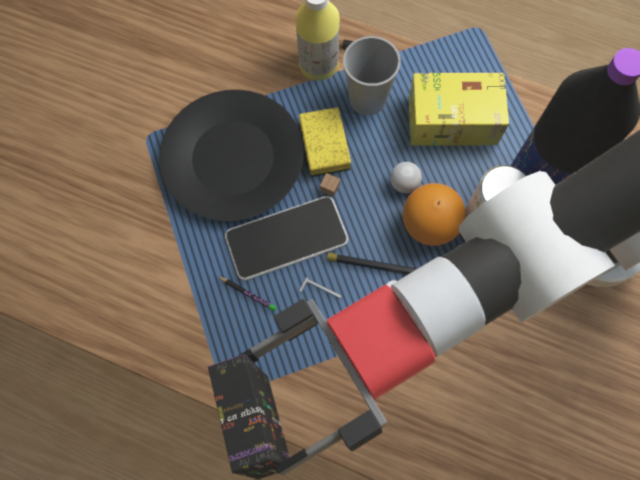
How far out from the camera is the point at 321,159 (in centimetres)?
89.4

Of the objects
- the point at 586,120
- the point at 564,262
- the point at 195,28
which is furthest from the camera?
the point at 195,28

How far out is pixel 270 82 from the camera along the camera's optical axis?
3.169ft

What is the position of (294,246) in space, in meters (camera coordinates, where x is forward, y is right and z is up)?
(0.876, -0.034, -0.009)

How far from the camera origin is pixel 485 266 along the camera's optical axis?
1.658ft

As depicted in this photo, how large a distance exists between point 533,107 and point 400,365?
1.924 ft

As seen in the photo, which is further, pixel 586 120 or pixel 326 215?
pixel 326 215

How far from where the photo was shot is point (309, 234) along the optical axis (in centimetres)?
88.1

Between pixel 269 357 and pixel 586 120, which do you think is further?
pixel 269 357

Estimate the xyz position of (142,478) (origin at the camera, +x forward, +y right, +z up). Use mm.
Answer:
(1397, -381, -512)

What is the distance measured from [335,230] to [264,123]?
192 millimetres

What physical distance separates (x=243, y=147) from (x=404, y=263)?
0.282m

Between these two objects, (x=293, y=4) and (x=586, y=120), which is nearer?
(x=586, y=120)

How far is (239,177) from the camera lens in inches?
35.97

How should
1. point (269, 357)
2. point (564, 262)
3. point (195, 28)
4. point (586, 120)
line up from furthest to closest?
point (195, 28), point (269, 357), point (586, 120), point (564, 262)

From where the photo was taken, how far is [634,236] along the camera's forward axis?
0.731m

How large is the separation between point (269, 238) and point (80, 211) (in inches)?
10.61

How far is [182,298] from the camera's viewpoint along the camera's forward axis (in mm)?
865

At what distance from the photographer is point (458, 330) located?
504 mm

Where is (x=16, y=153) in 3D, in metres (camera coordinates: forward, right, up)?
(0.936, -0.437, 0.125)

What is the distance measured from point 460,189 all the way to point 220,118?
0.357 meters

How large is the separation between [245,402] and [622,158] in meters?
0.334

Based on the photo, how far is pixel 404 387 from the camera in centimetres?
82.4
